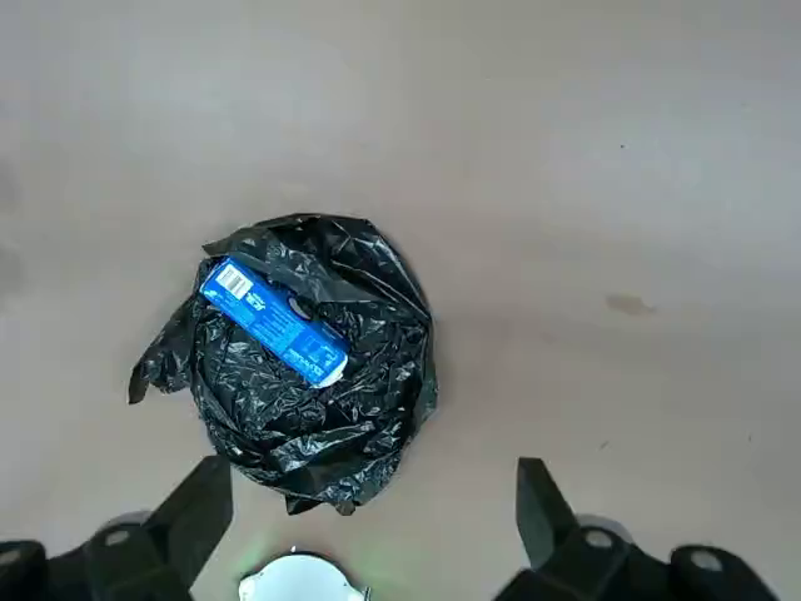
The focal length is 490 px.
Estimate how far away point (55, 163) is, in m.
0.561
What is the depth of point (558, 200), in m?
0.573
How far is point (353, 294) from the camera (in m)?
0.534
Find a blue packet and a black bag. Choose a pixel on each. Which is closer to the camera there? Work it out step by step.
Blue packet: at (309, 347), depth ≈ 56.4 cm
Black bag: at (327, 445), depth ≈ 63.3 cm
Compare the depths: 56.4 < 63.3
Closer: blue packet
